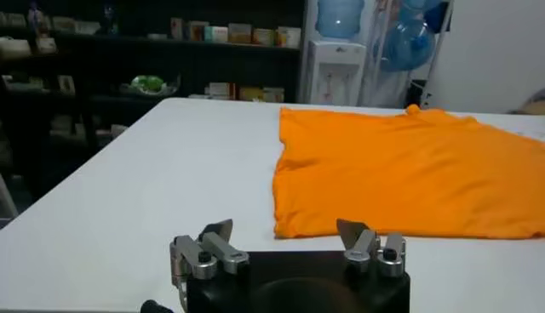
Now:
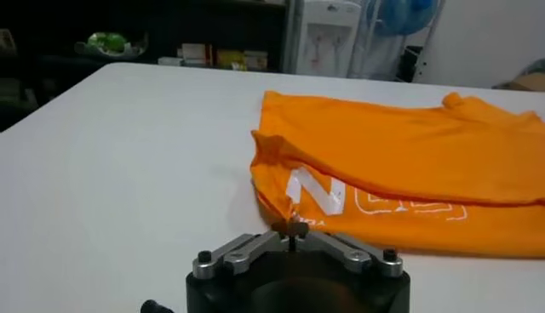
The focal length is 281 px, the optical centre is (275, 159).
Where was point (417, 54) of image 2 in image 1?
[422, 87]
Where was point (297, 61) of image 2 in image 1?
[311, 96]
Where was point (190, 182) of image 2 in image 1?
[234, 170]
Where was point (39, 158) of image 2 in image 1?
[137, 157]
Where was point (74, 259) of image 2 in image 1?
[173, 205]
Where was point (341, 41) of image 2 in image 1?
[350, 77]
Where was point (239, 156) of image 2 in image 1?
[266, 157]
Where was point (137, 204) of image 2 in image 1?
[203, 181]
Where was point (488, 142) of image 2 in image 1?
[453, 149]
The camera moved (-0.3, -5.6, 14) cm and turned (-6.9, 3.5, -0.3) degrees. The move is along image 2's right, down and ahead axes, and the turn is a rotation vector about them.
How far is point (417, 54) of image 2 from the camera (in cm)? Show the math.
Match in image 1: (422, 87)
Lens distortion: small
Corrected for the turn = (422, 87) rotated by (6.9, -3.5, 0.3) degrees = (406, 53)
Disparity in x = 406 − 417 = -11 px
Pixels from centre = 406 − 275 = 131 px
Depth = (focal length × move right − pixels from centre × move ahead) ÷ disparity = (281 × (-0.3) − 131 × 14) ÷ (-11) = (-84.3 − 1834) ÷ (-11) = -1918.3 ÷ (-11) = 174.4 cm
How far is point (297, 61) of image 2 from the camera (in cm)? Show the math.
Match in image 1: (311, 96)
Lens distortion: small
Corrected for the turn = (311, 96) rotated by (6.9, -3.5, 0.3) degrees = (295, 60)
Disparity in x = 295 − 297 = -2 px, too small to triangulate
Estimated depth ≈ 152.1 cm
